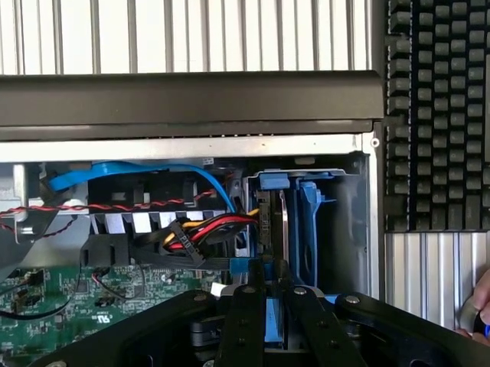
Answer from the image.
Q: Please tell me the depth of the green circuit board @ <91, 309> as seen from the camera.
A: Roughly 31.1cm
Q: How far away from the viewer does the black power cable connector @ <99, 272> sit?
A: Roughly 30.3cm
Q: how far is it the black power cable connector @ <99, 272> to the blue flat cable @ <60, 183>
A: Roughly 15.8cm
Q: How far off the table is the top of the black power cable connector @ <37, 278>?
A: Roughly 2.9cm
